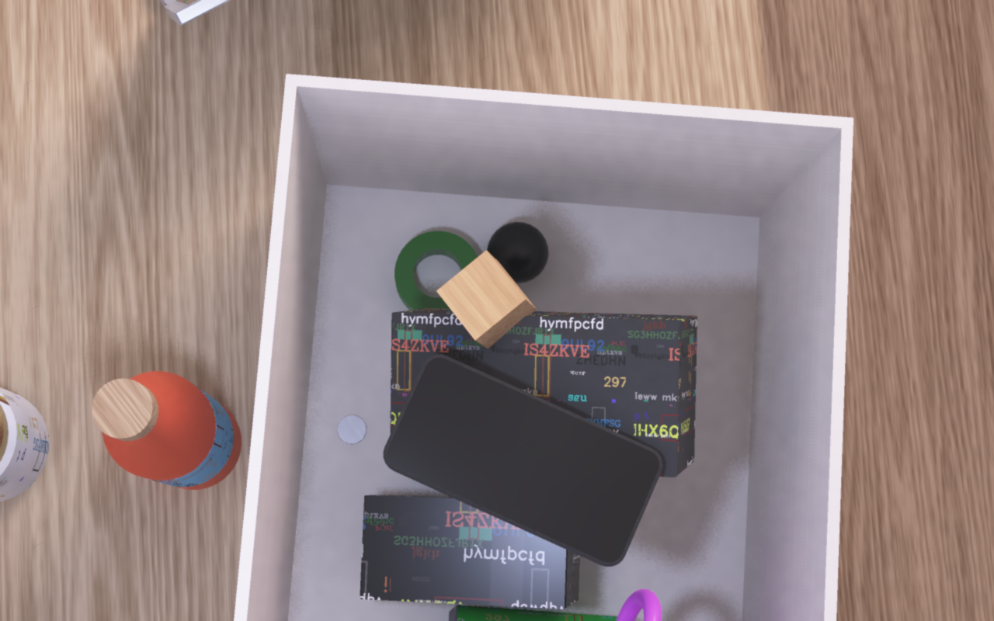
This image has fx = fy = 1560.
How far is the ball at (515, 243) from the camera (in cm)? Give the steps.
Physical span ≈ 3.8 cm
Edges: (501, 226), (540, 271)
Span in pixels = √((540 - 501)² + (271 - 226)²) = 60 px
Depth = focal length · physical span / span in pixels = 1560 · 3.8 / 60 = 98.8 cm
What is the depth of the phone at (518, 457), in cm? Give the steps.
Physical span ≈ 14.2 cm
Edges: (404, 405), (642, 514)
Span in pixels = √((642 - 404)² + (514 - 405)²) = 262 px
Depth = focal length · physical span / span in pixels = 1560 · 14.2 / 262 = 84.5 cm
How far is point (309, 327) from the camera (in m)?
0.986
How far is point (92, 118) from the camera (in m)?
1.039
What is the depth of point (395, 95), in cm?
82.5
